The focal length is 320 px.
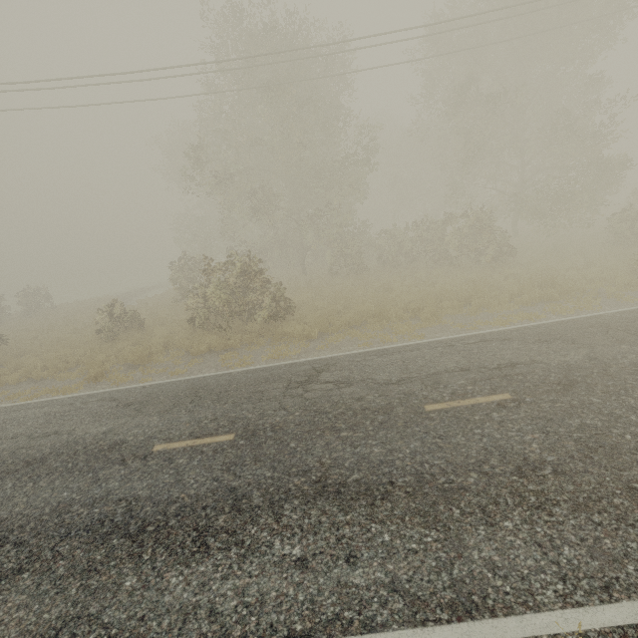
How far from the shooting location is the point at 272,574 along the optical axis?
407cm

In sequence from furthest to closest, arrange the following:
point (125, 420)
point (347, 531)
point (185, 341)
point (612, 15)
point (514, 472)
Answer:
1. point (612, 15)
2. point (185, 341)
3. point (125, 420)
4. point (514, 472)
5. point (347, 531)

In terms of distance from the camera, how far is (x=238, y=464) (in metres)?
5.99

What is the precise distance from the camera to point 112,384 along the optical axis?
11.1 m

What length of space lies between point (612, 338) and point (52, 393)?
1746 centimetres

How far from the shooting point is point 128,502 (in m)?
5.53

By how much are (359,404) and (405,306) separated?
302 inches

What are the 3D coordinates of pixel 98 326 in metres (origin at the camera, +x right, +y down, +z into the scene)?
(-13.67, 0.46, 19.75)

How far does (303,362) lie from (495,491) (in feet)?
20.7

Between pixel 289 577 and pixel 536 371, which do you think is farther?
pixel 536 371

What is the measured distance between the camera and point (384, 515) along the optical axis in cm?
457

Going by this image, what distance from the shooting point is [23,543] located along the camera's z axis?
5.10 metres

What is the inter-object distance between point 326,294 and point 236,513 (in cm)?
1366

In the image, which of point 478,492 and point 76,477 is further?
point 76,477

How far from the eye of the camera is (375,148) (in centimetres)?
1834

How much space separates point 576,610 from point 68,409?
11836mm

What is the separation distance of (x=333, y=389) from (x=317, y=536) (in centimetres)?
380

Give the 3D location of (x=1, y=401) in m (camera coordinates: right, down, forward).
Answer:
(-11.20, 2.90, 11.25)

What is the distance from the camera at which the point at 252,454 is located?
6.19 metres

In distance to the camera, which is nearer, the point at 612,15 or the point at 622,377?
the point at 622,377

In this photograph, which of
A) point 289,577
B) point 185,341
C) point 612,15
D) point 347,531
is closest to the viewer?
point 289,577

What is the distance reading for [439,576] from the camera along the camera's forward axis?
12.3ft

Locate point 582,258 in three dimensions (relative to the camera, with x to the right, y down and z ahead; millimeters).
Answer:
(13419, -3069, 16234)
